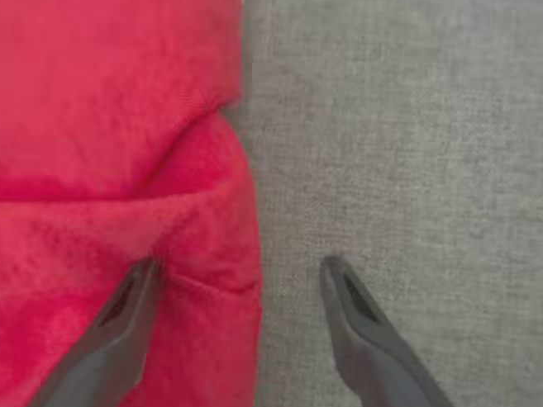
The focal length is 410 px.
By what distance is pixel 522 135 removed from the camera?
104 millimetres

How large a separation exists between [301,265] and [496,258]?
47 millimetres

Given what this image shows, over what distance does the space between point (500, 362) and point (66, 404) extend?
95mm

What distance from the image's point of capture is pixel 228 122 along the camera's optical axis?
0.376 ft

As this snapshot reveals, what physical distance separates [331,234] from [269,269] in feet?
0.062

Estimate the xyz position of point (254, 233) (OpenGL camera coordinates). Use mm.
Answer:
(-5, -8, -105)

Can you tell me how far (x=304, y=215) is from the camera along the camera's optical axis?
0.354ft

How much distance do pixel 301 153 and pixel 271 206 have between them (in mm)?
16

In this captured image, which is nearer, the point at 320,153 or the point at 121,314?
the point at 121,314

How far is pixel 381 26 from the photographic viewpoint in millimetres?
115

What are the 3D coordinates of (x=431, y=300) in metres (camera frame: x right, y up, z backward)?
(0.039, -0.024, -0.100)

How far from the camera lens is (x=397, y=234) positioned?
0.341ft

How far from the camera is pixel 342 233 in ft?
0.347

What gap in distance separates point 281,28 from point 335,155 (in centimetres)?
3.9

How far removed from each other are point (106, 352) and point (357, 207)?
0.226 ft

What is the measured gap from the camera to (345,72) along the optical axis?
11.4 centimetres

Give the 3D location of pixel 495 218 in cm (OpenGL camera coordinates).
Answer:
(5.4, -0.4, -10.1)

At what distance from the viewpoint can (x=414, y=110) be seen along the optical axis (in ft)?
0.358

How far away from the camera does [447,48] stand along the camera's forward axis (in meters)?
0.111

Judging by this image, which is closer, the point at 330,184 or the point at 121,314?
the point at 121,314

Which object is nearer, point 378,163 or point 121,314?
point 121,314
